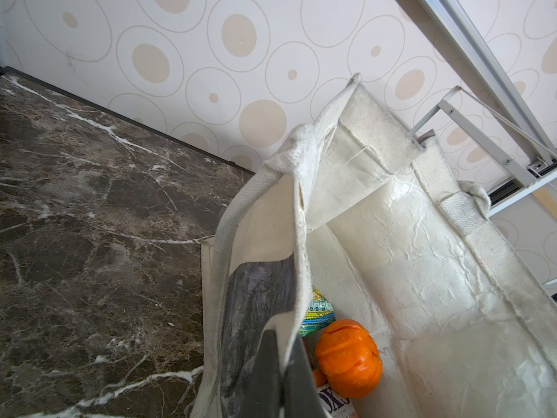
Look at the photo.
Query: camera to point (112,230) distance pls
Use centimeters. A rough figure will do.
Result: 30 centimetres
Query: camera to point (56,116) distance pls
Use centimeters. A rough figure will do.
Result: 35 centimetres
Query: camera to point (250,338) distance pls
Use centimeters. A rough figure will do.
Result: 10 centimetres
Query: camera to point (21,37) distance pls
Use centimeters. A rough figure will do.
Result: 36 centimetres
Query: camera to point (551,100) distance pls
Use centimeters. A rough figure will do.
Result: 54 centimetres
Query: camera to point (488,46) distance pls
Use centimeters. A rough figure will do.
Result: 44 centimetres
